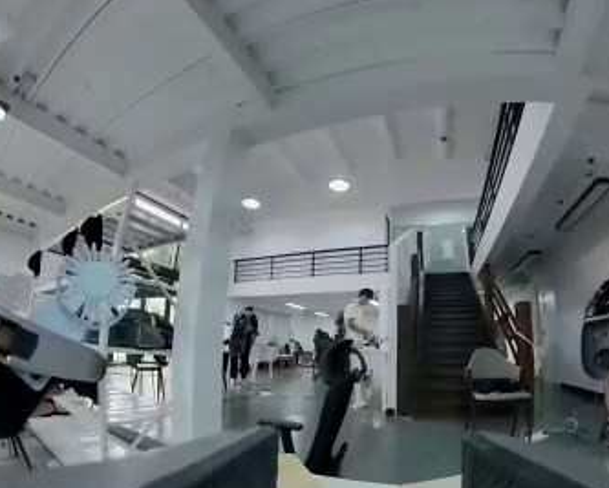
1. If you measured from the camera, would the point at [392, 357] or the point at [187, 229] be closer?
The point at [187, 229].
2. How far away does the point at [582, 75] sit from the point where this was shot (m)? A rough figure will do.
1.0 metres.
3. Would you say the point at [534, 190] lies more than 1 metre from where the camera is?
Yes.
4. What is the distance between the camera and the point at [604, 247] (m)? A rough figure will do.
2.1 metres.
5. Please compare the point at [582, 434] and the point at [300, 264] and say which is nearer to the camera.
The point at [582, 434].
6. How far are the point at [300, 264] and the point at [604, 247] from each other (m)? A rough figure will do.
4.7 metres.
